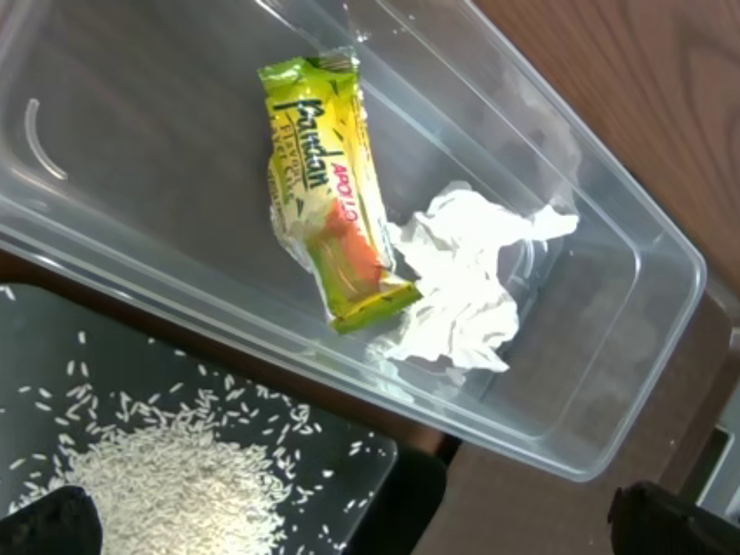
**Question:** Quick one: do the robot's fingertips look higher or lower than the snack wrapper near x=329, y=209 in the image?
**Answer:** Lower.

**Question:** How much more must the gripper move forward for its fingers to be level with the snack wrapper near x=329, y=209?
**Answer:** Roughly 19.1 cm.

